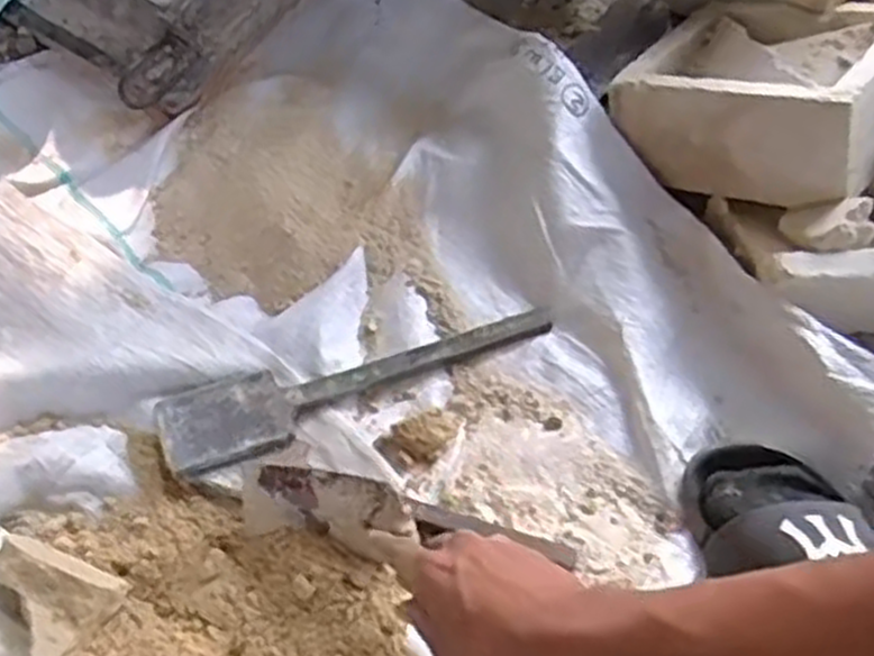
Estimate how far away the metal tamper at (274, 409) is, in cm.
69.7
